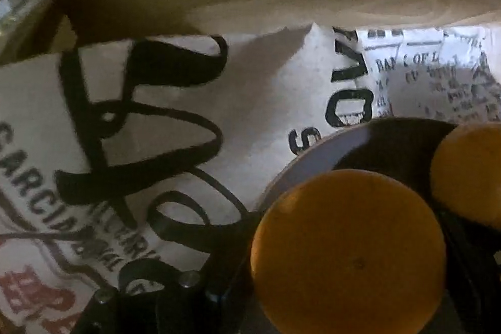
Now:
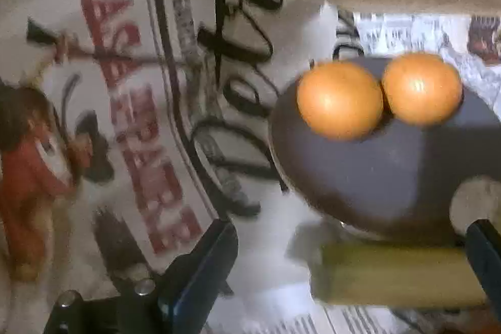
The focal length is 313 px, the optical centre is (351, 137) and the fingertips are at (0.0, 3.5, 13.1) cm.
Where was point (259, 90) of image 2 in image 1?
[208, 207]
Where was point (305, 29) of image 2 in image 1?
[278, 82]
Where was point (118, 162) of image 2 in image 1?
out of view
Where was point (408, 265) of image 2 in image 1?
out of view
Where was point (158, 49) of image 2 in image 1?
[9, 224]
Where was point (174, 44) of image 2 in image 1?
[27, 216]
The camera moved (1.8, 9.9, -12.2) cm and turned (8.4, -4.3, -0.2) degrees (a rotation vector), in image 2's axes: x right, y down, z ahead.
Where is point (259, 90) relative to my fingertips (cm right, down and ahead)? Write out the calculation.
Match in image 1: (208, 207)
Lens distortion: large, but it has little effect on this depth
With the camera's turn undone = (208, 207) rotated by (-8.4, 4.3, 0.2) degrees = (230, 254)
Parallax in y = 254 - 90 = 164 px
Pixels from centre = 254 - 137 = 117 px
Depth = (focal length × move down - pixels from centre × move ahead) / parallax = (313 × 9.9 - 117 × (-12.2)) / 164 = (3098.7 - (-1427.4)) / 164 = 4526.1 / 164 = 27.6 cm
Right of the camera ≈ -8.4 cm
Down from the camera ≈ -4.2 cm
From the fingertips = (right, down, depth) - fingertips = (-8.4, -4.2, 27.6) - (0.0, 3.5, 13.1) = (-8.4, -7.7, 14.5) cm
Is that point where the fingertips would close? no
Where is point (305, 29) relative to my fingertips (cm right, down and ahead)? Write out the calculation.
Match in image 1: (278, 82)
Lens distortion: small
With the camera's turn undone = (278, 82) rotated by (-8.4, 4.3, 0.2) degrees = (303, 129)
Parallax in y = 129 - 29 = 100 px
Pixels from centre = 129 - 137 = -8 px
Depth = (focal length × move down - pixels from centre × move ahead) / parallax = (313 × 9.9 - (-8) × (-12.2)) / 100 = (3098.7 - 97.6) / 100 = 3001.1 / 100 = 30.0 cm
Right of the camera ≈ -4.7 cm
Down from the camera ≈ -10.9 cm
From the fingertips = (right, down, depth) - fingertips = (-4.7, -10.9, 30.0) - (0.0, 3.5, 13.1) = (-4.7, -14.4, 16.9) cm
Is that point where the fingertips would close? no
